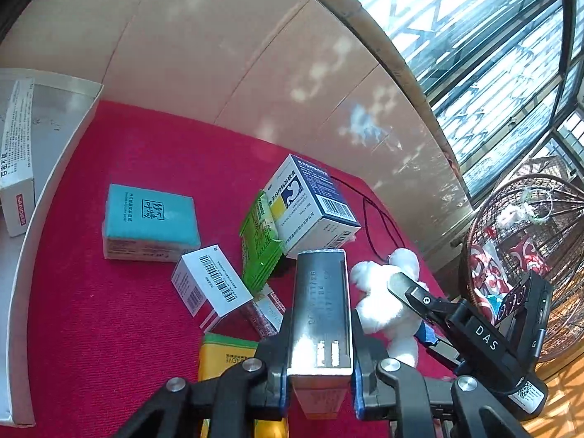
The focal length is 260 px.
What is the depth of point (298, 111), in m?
0.41
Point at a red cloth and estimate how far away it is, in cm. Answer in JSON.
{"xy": [117, 342], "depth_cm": 11.0}
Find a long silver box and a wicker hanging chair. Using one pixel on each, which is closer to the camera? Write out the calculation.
Long silver box: at (322, 309), depth ≈ 9.9 cm
Wicker hanging chair: at (531, 259), depth ≈ 125.7 cm
Depths: 9.9 < 125.7
Answer: long silver box
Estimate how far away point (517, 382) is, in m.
0.12
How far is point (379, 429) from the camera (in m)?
0.20
